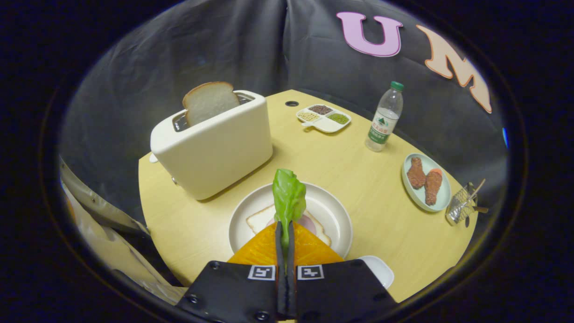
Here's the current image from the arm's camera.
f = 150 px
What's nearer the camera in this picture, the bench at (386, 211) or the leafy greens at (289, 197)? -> The leafy greens.
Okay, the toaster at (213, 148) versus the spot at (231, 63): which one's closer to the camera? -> The toaster at (213, 148).
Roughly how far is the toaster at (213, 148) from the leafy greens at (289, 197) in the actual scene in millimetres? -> About 157 mm.
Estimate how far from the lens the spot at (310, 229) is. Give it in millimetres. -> About 217 mm.
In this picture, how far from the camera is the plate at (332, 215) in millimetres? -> About 250 mm.
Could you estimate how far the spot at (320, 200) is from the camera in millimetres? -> About 269 mm.
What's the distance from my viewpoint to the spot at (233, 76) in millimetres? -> About 636 mm.
